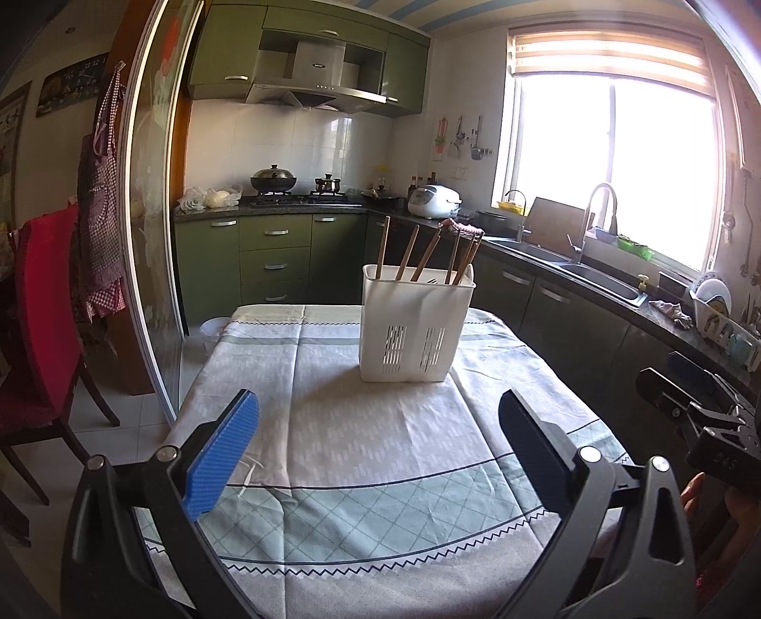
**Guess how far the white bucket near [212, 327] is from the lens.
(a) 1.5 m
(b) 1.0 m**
(a)

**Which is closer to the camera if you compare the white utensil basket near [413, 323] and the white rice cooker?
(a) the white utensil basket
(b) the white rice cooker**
(a)

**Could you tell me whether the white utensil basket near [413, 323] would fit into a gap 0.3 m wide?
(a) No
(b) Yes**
(b)

